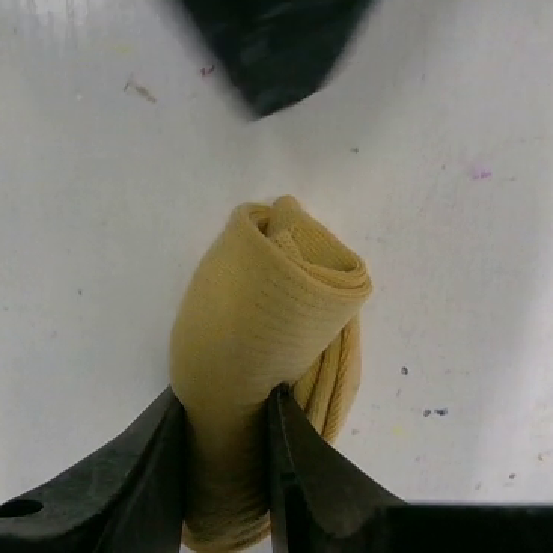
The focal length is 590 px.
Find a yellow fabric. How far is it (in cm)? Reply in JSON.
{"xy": [278, 290], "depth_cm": 11.4}
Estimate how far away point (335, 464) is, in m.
0.093
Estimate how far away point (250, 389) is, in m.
0.123
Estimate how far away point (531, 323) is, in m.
0.150
